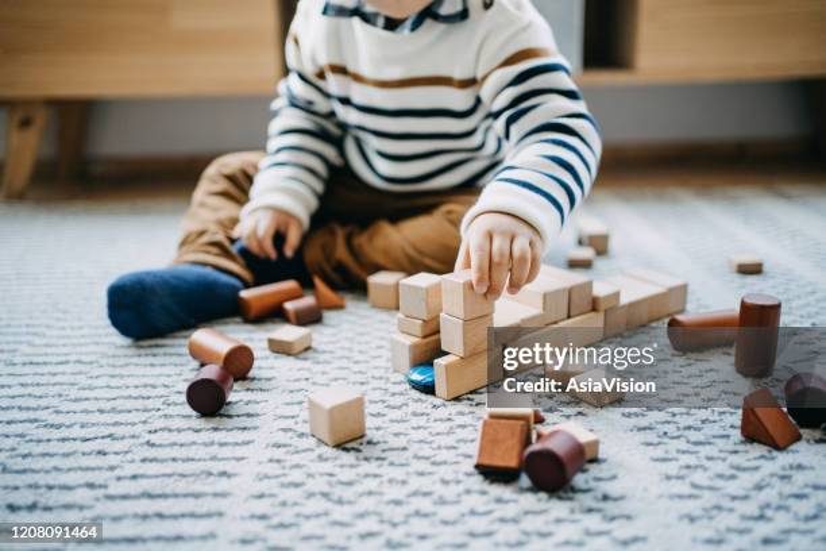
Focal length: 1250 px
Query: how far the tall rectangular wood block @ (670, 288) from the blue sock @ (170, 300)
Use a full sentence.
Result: The distance of the tall rectangular wood block @ (670, 288) from the blue sock @ (170, 300) is about 0.399 meters.
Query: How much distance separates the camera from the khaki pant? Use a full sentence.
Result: Looking through the camera, the khaki pant is about 1.123 meters away.
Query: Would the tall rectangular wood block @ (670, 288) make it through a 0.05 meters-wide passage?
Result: Yes.
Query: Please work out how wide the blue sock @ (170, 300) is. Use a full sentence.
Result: To grasp the blue sock @ (170, 300), the gripper must open about 0.049 meters.
